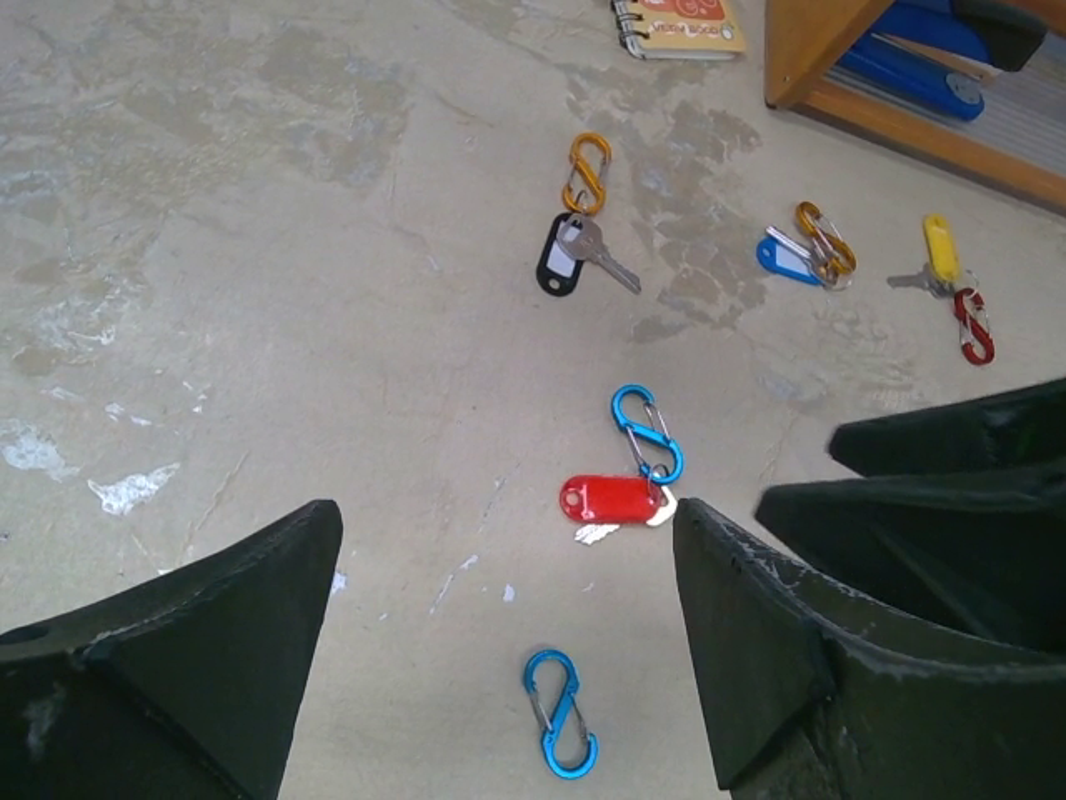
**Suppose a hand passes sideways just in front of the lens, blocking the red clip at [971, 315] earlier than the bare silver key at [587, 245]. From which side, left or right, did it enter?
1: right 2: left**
1

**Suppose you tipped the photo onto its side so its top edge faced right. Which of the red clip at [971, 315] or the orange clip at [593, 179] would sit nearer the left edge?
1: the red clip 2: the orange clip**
1

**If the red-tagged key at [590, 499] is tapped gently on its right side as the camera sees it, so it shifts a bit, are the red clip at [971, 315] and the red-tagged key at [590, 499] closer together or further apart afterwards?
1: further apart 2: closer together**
1

